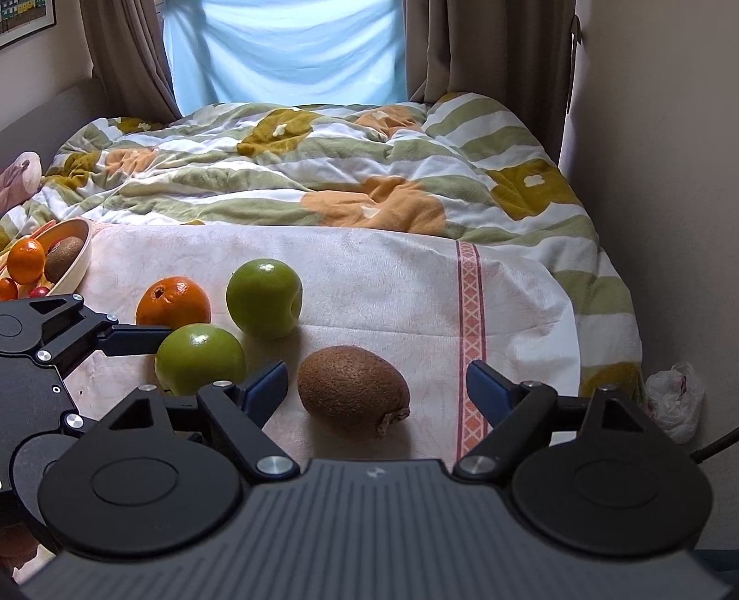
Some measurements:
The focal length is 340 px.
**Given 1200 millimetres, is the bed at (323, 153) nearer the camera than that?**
yep

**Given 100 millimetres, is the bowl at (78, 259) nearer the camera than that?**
nope

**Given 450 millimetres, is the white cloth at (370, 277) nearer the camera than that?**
yep

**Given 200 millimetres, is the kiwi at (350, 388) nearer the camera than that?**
yep

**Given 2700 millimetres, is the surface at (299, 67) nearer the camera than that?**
yep

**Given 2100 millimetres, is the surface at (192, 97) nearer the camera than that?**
yep

